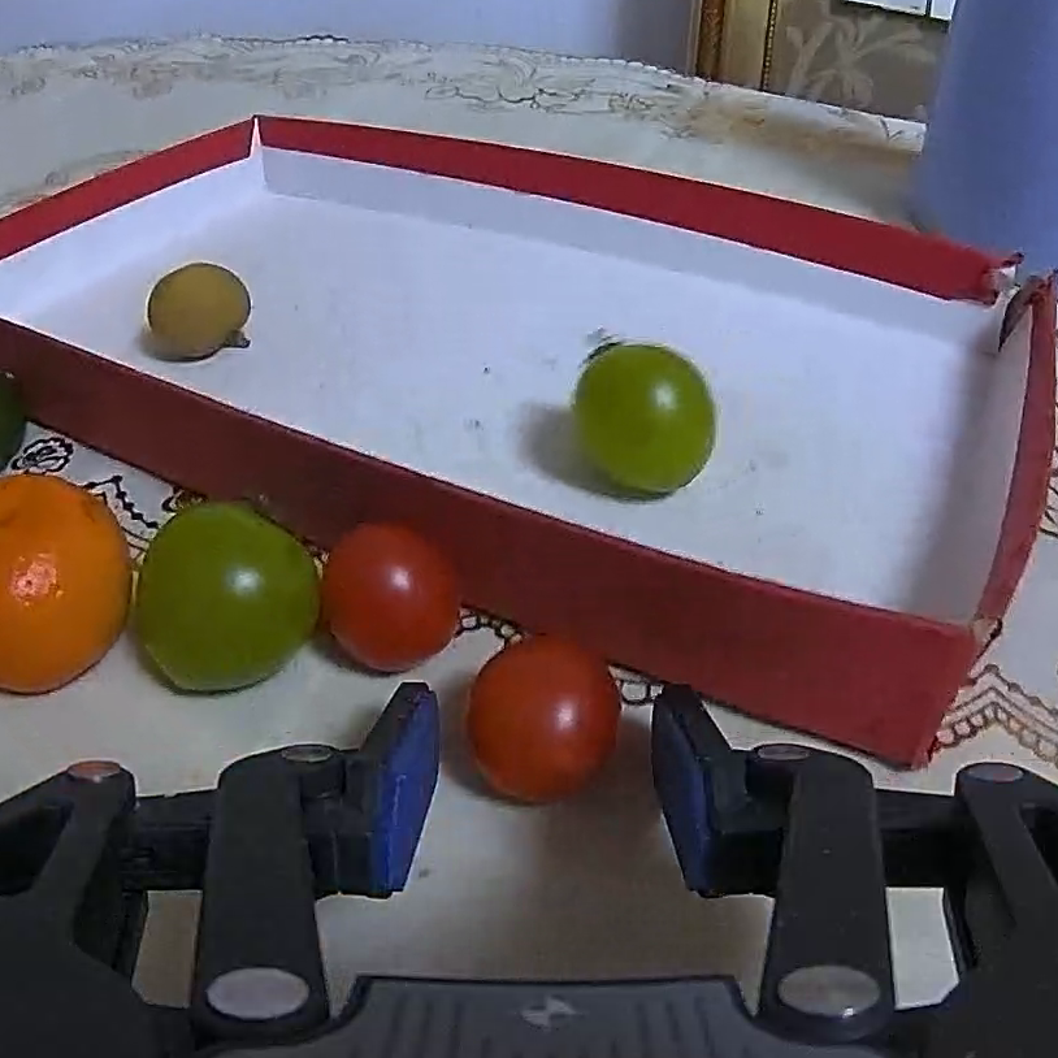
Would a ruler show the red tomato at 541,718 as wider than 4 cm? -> No
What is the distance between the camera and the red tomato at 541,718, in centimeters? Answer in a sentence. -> The camera sees the red tomato at 541,718 at a depth of 14.1 cm.
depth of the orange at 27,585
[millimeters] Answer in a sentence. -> Along the camera's viewing axis, the orange at 27,585 is 161 mm out.
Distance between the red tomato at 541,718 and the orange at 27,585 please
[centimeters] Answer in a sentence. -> The real-world distance between the red tomato at 541,718 and the orange at 27,585 is approximately 9.7 cm.
